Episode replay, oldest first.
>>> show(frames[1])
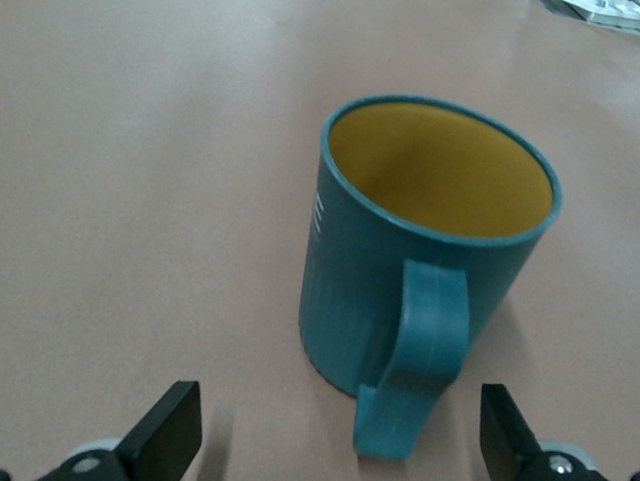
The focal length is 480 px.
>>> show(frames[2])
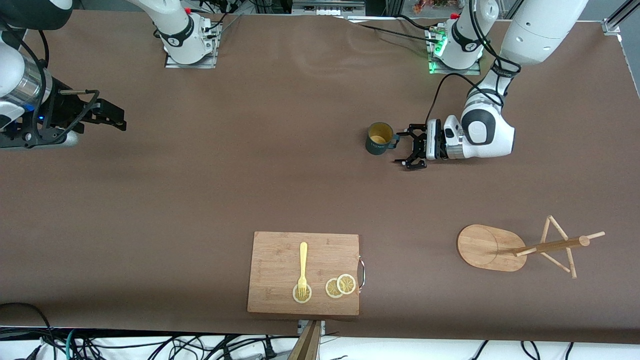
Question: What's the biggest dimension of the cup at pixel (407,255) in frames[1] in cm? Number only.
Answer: 11.8

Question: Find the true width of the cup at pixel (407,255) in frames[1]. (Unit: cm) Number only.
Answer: 6.8

